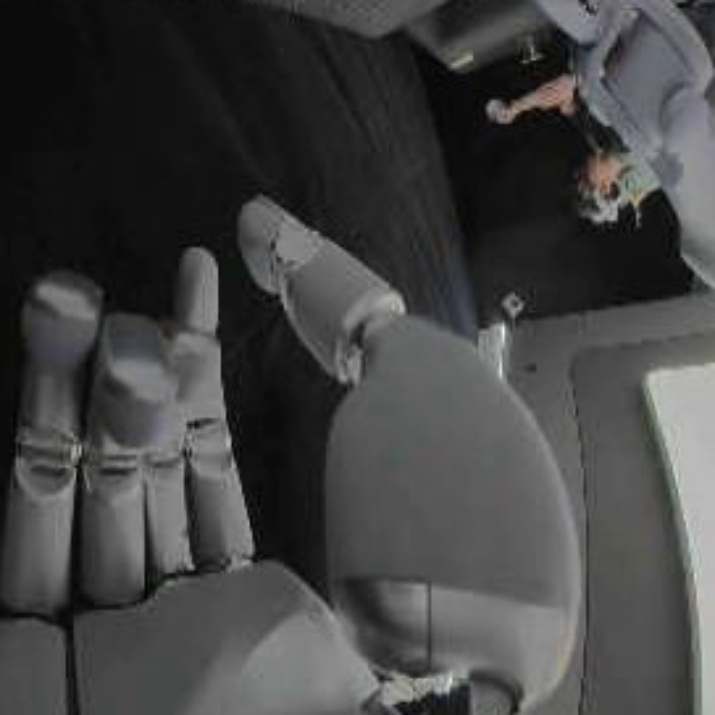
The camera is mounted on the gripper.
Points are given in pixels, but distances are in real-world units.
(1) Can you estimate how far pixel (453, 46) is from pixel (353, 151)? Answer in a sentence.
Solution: Measured in 3D, the distance from pixel (353, 151) to pixel (453, 46) is 0.56 metres.
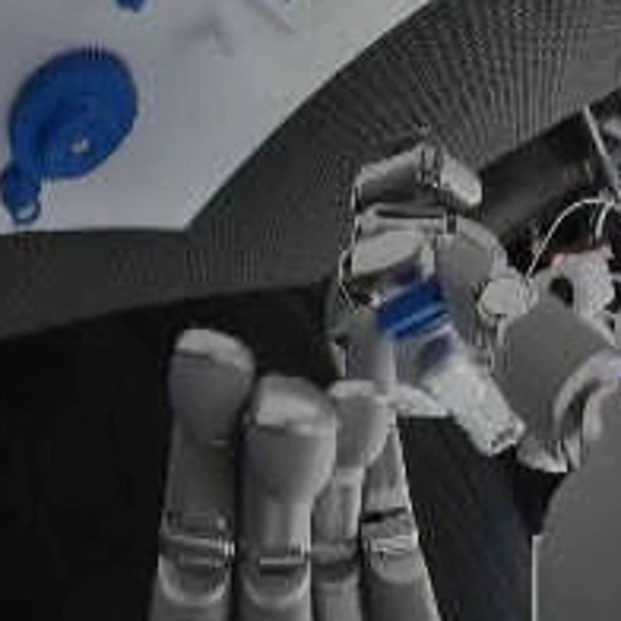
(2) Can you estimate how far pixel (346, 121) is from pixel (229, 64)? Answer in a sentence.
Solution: Measured in 3D, the distance from pixel (229, 64) to pixel (346, 121) is 0.15 metres.
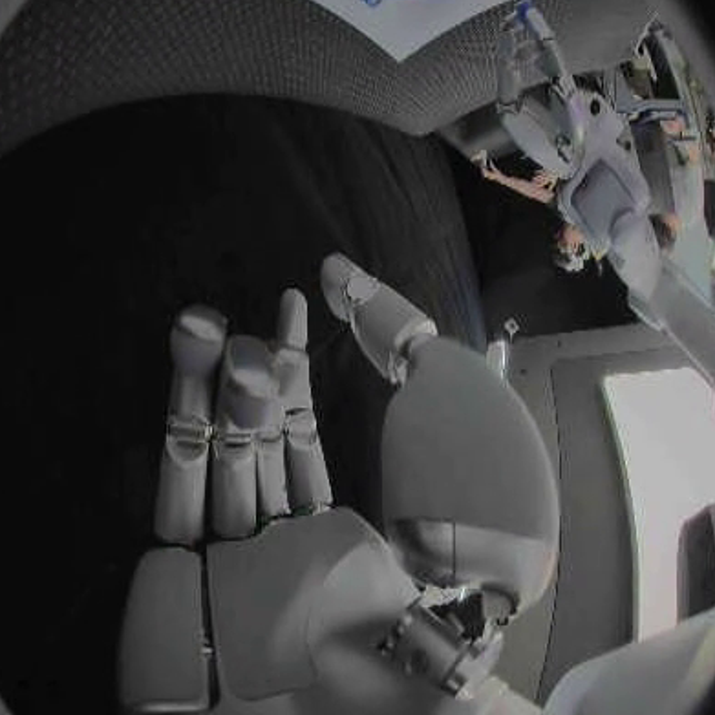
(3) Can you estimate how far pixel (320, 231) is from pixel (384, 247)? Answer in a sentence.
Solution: Measured in 3D, the distance from pixel (384, 247) to pixel (320, 231) is 0.45 metres.
